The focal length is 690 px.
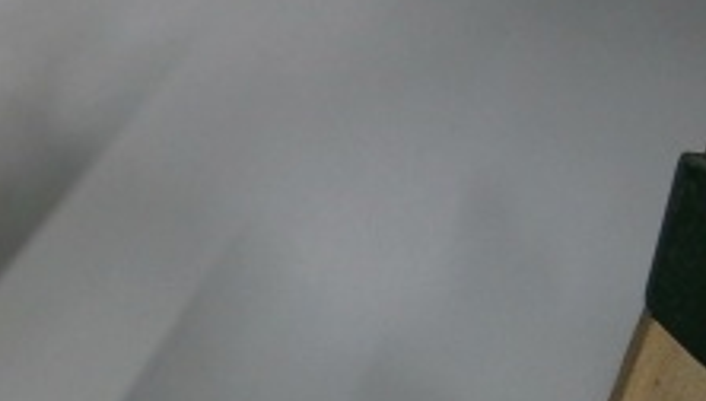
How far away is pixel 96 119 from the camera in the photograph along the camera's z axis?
157mm

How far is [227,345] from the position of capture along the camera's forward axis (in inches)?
5.15

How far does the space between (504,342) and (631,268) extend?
0.102ft

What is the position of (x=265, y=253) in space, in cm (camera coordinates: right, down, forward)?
(-1.8, 1.1, 14.2)

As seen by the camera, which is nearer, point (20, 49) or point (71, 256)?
point (71, 256)

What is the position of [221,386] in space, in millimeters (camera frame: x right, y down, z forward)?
(-25, 35, 127)

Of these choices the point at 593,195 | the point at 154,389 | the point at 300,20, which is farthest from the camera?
the point at 300,20

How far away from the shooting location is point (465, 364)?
13.2cm

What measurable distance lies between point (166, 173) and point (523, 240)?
77 millimetres

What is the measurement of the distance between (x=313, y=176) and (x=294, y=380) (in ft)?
0.149

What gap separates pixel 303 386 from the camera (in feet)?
0.419

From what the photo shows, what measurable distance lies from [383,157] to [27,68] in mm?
92

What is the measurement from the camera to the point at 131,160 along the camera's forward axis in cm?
15.1

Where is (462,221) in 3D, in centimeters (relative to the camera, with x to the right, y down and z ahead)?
(2.2, 0.4, 14.8)

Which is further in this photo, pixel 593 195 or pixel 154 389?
pixel 593 195

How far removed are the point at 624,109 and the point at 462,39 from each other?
0.041m

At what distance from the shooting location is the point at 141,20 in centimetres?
17.4

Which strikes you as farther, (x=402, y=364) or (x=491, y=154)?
(x=491, y=154)

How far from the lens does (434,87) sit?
0.547 feet

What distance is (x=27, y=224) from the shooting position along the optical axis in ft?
0.465

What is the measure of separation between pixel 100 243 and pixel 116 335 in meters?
0.021

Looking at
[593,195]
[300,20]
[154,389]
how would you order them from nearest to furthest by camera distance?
[154,389]
[593,195]
[300,20]

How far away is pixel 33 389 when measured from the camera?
0.406 ft
